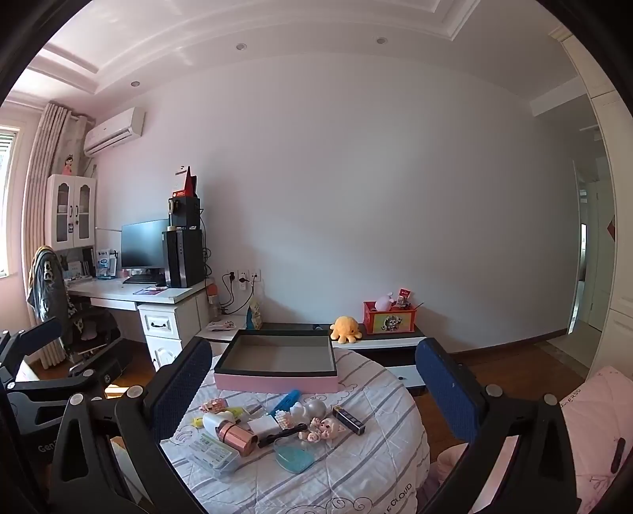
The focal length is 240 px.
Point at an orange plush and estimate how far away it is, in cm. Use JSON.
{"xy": [346, 331], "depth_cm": 142.3}
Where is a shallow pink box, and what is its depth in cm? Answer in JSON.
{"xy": [262, 361], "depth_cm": 62.8}
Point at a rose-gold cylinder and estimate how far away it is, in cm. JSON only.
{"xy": [234, 436], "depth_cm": 31.2}
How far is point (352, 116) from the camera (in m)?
1.522
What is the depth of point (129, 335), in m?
1.882
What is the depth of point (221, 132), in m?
1.568
